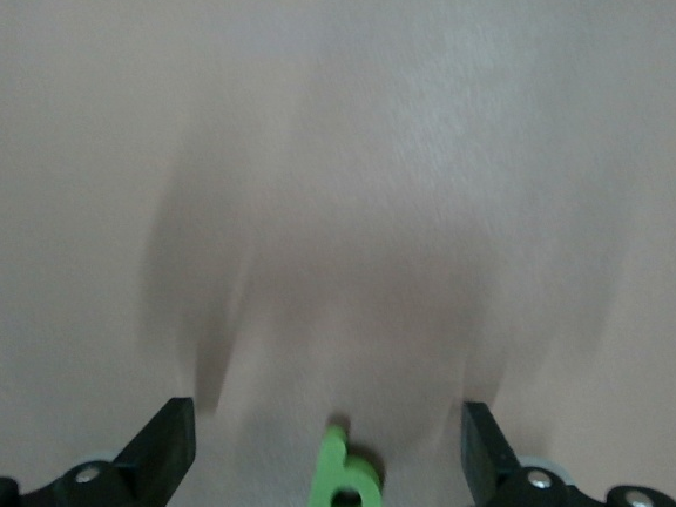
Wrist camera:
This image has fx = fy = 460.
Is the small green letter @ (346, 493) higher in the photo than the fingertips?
no

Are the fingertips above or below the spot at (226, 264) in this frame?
below

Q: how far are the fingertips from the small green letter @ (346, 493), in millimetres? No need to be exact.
24

